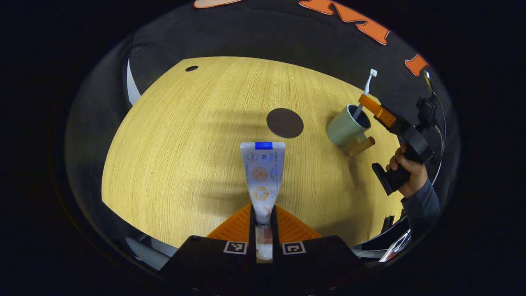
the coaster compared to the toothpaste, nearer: the toothpaste
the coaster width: 10.3 centimetres
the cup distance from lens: 26.7 centimetres
